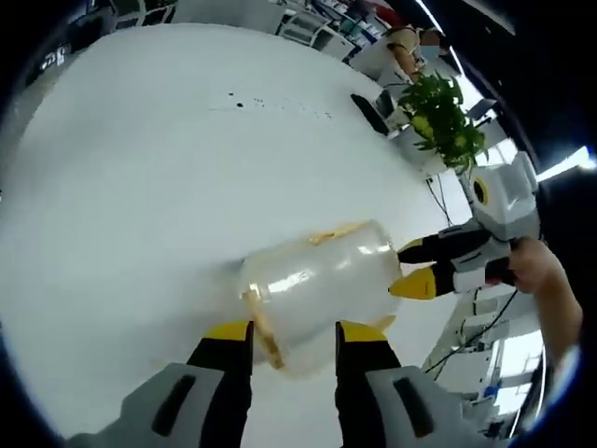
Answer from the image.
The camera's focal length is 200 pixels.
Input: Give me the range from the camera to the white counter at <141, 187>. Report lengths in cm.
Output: 16.8
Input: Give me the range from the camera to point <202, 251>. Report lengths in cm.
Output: 18.6
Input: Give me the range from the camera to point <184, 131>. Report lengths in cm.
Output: 21.2
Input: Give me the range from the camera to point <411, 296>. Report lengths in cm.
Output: 15.1
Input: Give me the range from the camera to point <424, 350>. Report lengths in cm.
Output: 30.5
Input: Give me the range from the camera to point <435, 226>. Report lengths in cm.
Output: 49.8
